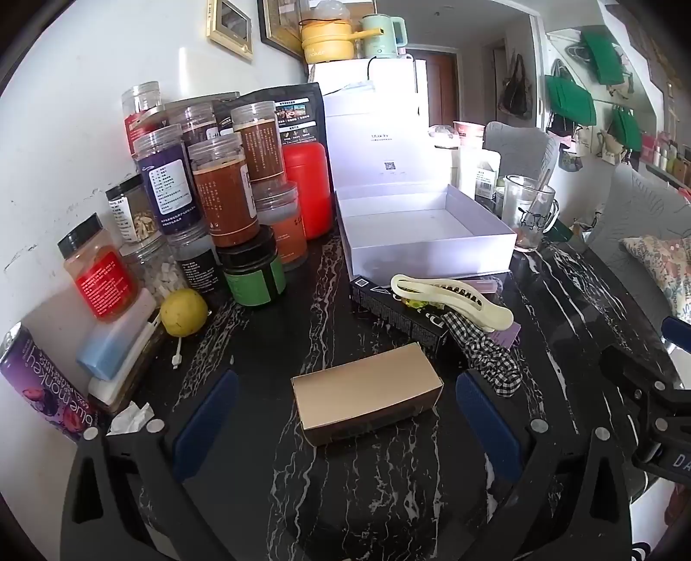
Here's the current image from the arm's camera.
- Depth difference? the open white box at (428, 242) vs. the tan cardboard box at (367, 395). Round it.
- about 11 centimetres
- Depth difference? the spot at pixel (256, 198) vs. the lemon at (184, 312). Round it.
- about 5 centimetres
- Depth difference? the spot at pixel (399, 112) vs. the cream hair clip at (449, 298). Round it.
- about 31 centimetres
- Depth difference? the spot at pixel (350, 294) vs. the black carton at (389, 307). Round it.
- about 5 centimetres
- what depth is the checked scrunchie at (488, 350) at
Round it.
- about 19 centimetres
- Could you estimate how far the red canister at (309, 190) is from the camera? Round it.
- about 38 centimetres
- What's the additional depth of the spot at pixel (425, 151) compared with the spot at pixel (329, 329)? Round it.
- about 20 centimetres
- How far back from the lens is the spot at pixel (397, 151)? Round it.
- about 47 centimetres
